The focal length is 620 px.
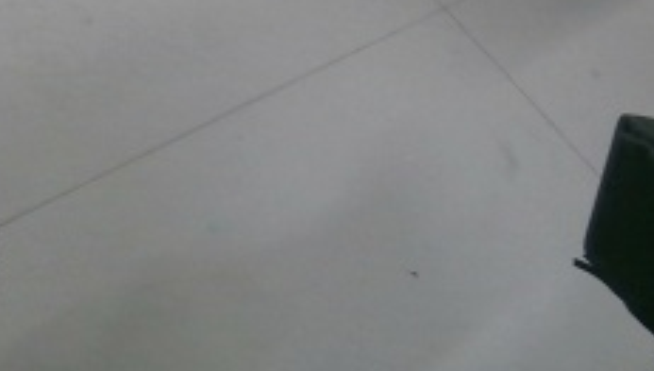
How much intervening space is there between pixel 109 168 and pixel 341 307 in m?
0.061

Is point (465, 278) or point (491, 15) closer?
point (465, 278)

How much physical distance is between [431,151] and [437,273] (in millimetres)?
33

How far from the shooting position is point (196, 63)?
156 mm

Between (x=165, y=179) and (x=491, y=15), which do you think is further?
(x=491, y=15)

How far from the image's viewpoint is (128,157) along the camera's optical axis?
14.0cm

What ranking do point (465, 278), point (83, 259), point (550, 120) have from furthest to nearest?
1. point (550, 120)
2. point (465, 278)
3. point (83, 259)

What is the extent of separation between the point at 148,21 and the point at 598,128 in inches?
4.94

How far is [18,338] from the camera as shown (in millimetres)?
116

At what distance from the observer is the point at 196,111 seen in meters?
0.150

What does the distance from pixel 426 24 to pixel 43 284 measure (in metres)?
0.125

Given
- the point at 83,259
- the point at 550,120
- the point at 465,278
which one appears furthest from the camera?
the point at 550,120

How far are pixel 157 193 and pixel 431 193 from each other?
6.7cm

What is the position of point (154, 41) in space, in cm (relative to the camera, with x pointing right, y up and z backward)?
(-4.5, 3.8, -15.7)

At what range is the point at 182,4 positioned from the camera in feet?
0.540

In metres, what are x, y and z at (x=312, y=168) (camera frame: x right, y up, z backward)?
(-0.004, 0.004, -0.151)

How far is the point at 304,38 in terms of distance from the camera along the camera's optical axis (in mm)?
169

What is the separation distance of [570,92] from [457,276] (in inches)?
2.75

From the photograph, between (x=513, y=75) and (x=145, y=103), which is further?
(x=513, y=75)

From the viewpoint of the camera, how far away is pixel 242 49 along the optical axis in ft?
0.532

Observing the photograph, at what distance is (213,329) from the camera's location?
127mm

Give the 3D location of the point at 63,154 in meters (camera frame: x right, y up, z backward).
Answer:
(-0.061, 0.007, -0.136)

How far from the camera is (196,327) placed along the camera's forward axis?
0.126 m
